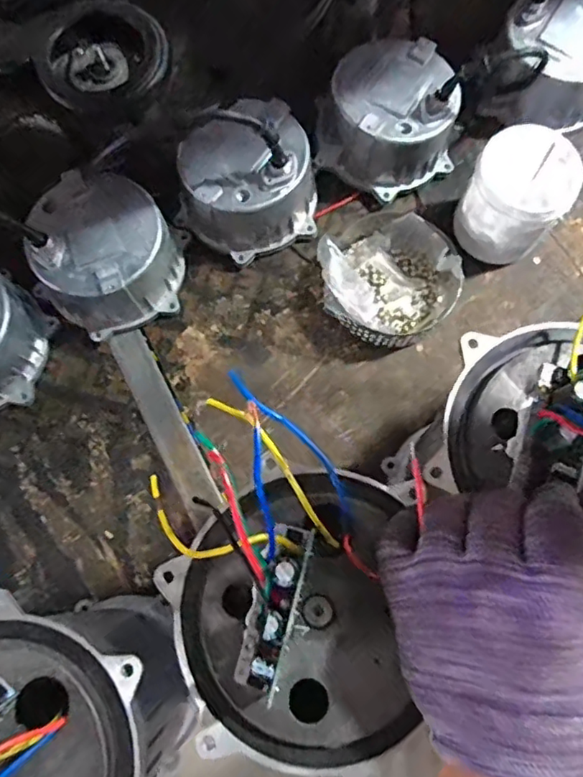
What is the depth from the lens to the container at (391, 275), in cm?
58.4
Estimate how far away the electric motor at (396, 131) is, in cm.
61.3
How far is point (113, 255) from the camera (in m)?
0.534
